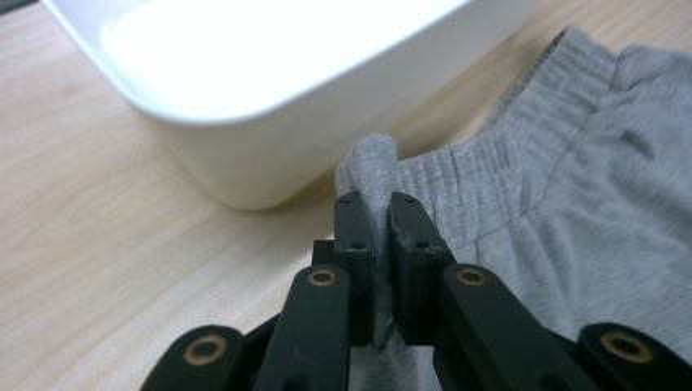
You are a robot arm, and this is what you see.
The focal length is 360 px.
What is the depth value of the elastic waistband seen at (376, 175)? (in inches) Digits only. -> 4.8
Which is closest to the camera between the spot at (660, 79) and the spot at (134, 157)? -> spot at (134, 157)
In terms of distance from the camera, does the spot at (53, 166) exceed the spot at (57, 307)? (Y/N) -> Y
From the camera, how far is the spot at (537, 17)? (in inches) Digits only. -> 11.0
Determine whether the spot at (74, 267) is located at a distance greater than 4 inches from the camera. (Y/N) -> Y
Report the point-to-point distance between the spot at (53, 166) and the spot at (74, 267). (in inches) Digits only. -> 2.5
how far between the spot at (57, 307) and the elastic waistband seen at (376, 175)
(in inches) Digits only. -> 6.7
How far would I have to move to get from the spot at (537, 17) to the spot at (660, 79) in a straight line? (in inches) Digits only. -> 3.8
